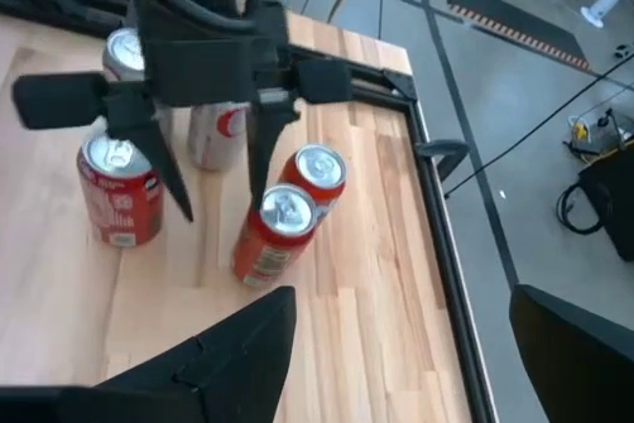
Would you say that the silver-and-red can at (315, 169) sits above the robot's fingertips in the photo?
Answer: Yes.
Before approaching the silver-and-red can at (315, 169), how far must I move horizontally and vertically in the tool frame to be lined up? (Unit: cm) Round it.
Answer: You'd move 7 centimetres left and 3 centimetres down.
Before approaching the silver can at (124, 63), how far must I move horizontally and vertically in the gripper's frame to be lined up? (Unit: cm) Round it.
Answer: Shift 24 centimetres left and 7 centimetres up.
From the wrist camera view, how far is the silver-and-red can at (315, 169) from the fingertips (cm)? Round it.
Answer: The silver-and-red can at (315, 169) is 32 centimetres away.
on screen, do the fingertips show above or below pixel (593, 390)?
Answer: The fingertips appear above pixel (593, 390) in the image.
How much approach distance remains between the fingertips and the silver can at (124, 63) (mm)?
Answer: Close to 309 millimetres.
